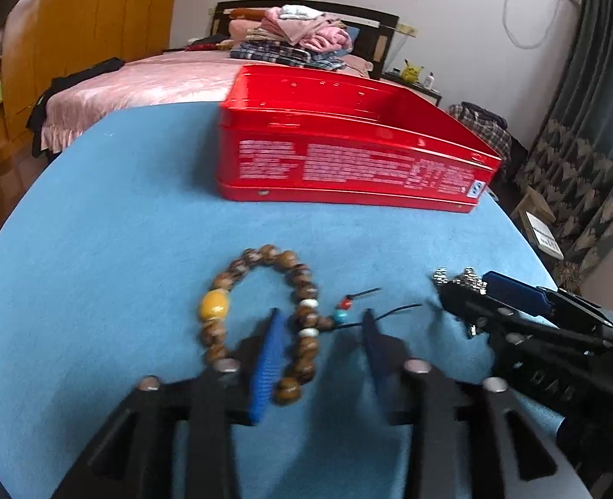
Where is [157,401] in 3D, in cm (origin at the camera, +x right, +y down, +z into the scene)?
(-4.3, 4.3, 5.8)

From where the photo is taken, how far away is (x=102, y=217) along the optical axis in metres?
0.15

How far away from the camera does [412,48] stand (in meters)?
1.64

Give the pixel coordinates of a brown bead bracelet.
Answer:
(307, 318)

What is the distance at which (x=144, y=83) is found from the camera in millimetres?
631

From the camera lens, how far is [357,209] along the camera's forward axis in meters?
0.20

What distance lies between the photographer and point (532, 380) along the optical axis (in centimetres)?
6.5

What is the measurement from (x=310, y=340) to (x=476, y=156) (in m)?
0.20

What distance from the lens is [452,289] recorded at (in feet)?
0.44

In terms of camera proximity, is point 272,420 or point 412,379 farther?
point 272,420

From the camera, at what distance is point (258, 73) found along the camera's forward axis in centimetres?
29.6

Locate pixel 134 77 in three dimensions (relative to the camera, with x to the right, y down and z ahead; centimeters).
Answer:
(-71.2, -69.3, 73.1)

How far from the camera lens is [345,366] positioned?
0.11 m

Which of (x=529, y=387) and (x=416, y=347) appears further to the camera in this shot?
(x=416, y=347)

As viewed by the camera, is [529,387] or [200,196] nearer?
[529,387]

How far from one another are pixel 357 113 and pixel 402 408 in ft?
1.31

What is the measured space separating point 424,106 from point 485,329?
0.31 m

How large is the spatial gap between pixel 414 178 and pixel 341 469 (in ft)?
0.65
